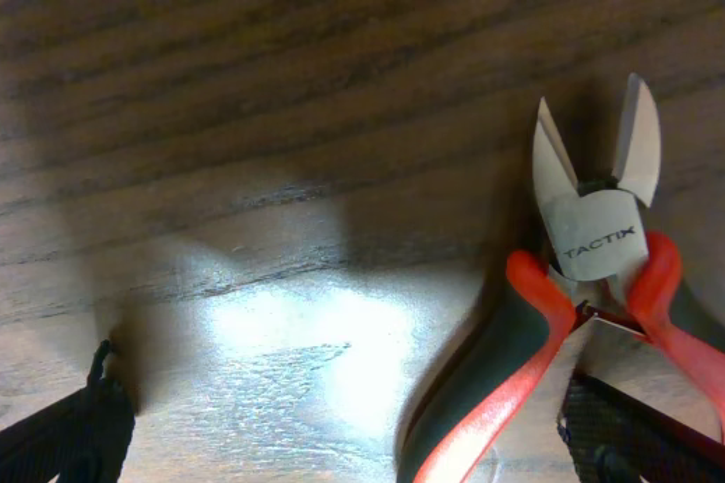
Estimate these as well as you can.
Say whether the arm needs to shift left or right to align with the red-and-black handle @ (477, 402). Looks like right.
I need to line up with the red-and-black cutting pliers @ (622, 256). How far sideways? It's 1.7 inches right.
